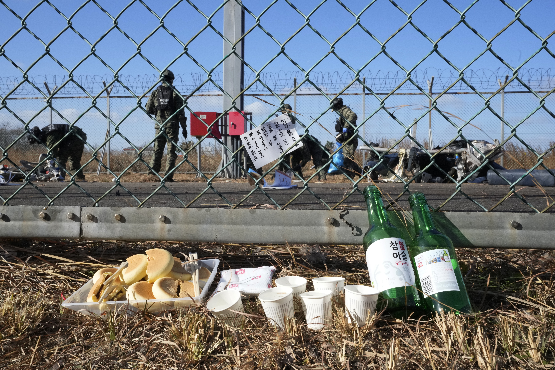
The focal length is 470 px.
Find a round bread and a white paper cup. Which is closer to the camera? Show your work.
Round bread: at (101, 288), depth ≈ 72.1 cm
White paper cup: at (278, 304), depth ≈ 62.7 cm
Depths: 62.7 < 72.1
Closer to the camera: white paper cup
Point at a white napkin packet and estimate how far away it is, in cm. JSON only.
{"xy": [247, 280], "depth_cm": 76.4}
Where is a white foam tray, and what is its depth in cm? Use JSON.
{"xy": [137, 304], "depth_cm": 67.8}
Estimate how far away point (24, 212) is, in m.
0.755
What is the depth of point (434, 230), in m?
0.693
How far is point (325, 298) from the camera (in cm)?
62.8
